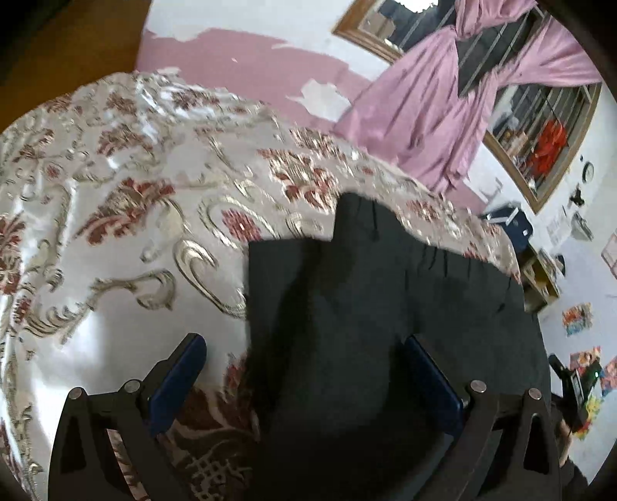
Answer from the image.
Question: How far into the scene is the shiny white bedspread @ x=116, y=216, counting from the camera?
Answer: About 20.1 cm

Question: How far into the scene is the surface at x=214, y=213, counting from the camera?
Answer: About 19.5 cm

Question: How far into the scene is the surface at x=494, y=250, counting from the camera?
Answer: About 93.1 cm

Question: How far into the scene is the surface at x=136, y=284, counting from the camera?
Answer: About 12.1 cm

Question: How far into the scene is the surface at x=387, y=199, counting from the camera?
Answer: About 70.0 cm

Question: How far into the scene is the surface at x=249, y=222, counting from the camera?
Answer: About 21.6 cm

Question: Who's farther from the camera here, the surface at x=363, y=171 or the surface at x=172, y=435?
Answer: The surface at x=363, y=171

